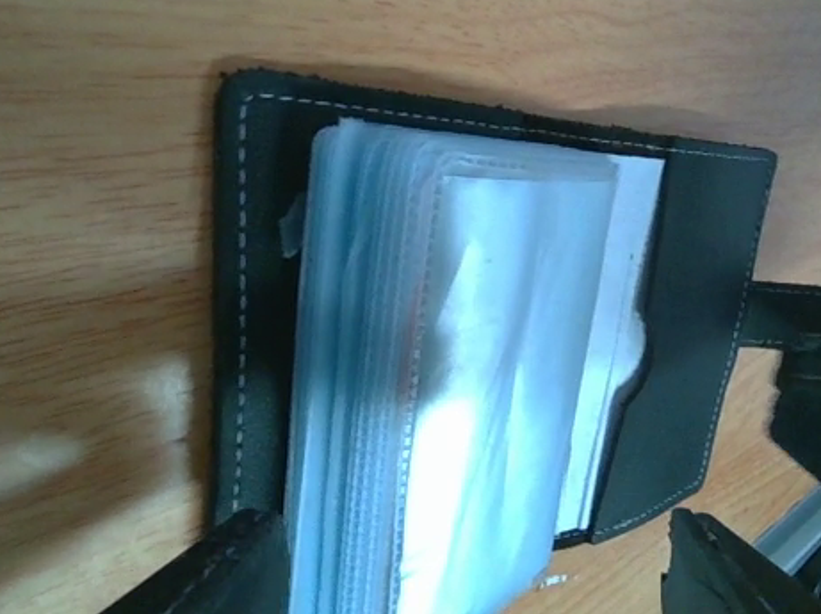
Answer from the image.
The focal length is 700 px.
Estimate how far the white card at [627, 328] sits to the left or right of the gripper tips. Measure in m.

0.035 m to the right.

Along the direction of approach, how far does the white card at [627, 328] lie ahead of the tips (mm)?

75 mm.

